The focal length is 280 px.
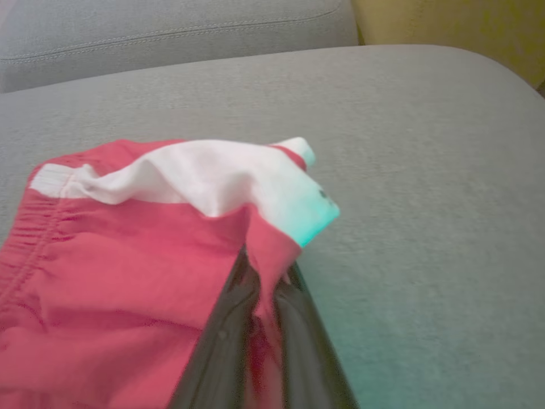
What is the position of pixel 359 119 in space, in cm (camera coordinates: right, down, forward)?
(6.6, -6.4, 22.0)

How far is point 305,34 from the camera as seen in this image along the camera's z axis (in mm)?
402

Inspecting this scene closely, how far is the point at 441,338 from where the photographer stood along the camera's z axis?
5.30 inches

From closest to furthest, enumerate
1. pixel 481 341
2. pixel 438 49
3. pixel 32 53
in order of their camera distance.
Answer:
pixel 481 341 < pixel 438 49 < pixel 32 53

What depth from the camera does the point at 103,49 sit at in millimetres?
377

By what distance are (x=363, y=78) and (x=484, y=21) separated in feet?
0.841

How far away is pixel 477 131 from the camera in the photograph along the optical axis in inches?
8.59

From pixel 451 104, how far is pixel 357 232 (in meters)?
0.154

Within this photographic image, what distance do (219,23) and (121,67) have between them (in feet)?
0.482

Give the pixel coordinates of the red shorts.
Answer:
(96, 273)

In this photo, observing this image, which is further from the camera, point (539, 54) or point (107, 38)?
point (539, 54)

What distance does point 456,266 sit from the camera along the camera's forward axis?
6.11 inches

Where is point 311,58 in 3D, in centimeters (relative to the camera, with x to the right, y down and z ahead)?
(3.7, -14.0, 28.2)

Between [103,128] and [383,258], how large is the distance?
221 millimetres

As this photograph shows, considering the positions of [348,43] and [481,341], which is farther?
[348,43]

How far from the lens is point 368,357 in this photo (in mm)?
129

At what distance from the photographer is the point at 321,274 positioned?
15.0 centimetres

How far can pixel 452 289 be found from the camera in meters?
0.148
